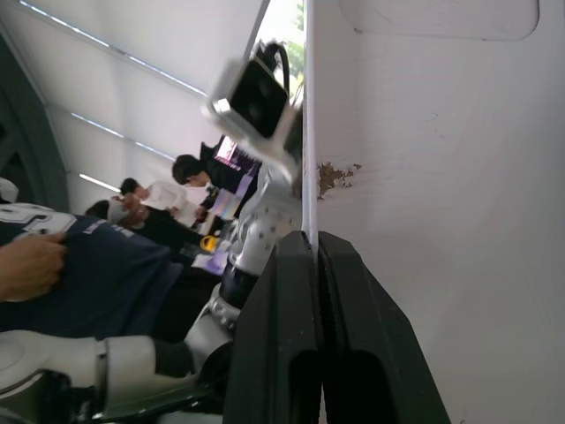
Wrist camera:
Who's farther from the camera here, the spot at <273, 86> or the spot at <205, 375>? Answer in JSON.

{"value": "spot at <205, 375>"}

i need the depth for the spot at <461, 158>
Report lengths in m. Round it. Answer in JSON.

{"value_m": 0.13}

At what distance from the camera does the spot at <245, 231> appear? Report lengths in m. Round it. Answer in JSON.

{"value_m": 0.31}

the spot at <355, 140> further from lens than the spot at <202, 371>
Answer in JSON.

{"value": false}

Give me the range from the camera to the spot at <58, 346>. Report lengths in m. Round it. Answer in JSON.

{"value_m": 0.29}

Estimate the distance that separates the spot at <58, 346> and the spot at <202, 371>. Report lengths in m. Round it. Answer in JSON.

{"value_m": 0.13}

